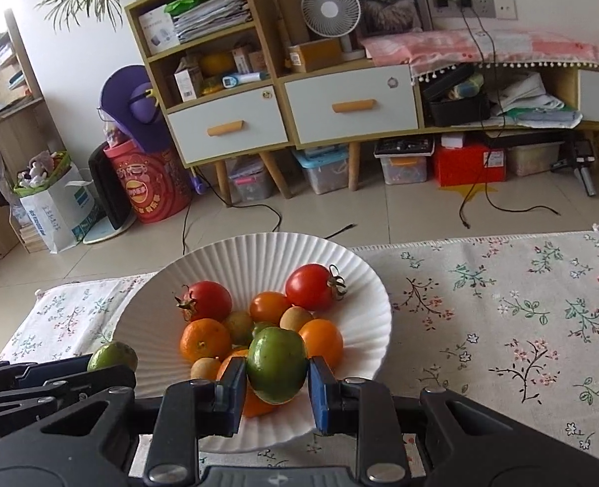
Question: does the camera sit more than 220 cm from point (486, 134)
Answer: No

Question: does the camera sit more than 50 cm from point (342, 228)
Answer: Yes

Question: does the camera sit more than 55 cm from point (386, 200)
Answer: Yes

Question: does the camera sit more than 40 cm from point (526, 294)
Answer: No

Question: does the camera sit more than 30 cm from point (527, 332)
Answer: No

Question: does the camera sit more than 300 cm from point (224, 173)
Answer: No

